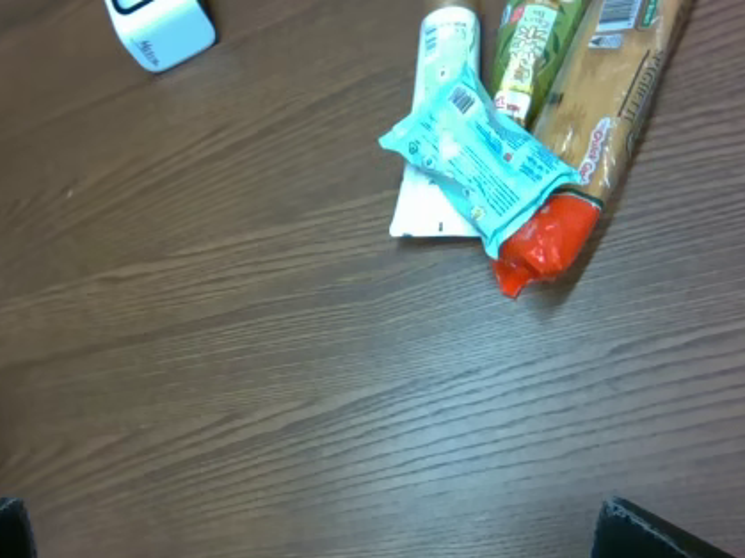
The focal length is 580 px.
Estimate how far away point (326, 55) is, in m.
0.545
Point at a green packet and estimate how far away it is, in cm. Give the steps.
Location: (546, 34)
Edge pixels: (499, 38), (559, 65)
Size in the image = √((559 − 499)² + (65 − 38)²) = 66 px
Actual size ≈ 4.9 cm
Depth = focal length × actual size ÷ size in the image = 580 × 4.9 ÷ 66 = 43.1 cm
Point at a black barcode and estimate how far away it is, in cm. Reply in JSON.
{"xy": [463, 98], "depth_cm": 41.1}
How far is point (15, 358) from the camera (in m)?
0.604
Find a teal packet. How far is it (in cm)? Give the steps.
Location: (498, 171)
Edge pixels: (445, 194), (516, 124)
Size in the image = √((516 − 445)² + (194 − 124)²) = 100 px
Actual size ≈ 6.7 cm
Depth = focal length × actual size ÷ size in the image = 580 × 6.7 ÷ 100 = 38.9 cm
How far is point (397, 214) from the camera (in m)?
0.455
